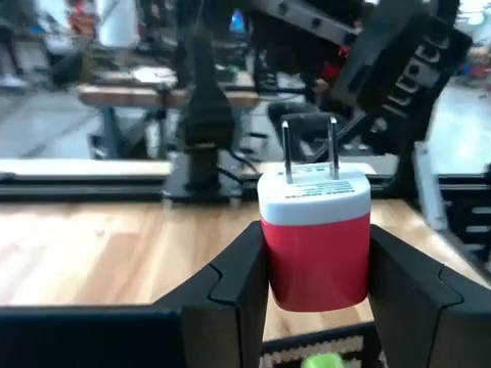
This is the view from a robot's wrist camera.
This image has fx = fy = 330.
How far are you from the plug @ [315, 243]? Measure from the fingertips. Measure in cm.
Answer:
approximately 2.2 centimeters
